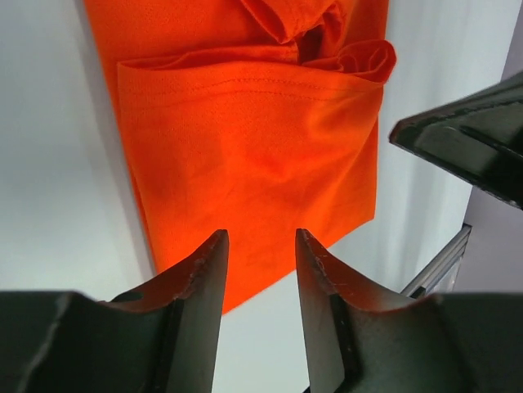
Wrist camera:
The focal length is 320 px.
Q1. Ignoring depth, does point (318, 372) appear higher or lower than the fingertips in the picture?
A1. lower

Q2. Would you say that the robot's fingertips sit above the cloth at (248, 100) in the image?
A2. no

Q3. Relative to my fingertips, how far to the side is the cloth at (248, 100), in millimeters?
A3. left 6 millimeters

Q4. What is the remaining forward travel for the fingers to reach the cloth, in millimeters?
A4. 72 millimeters

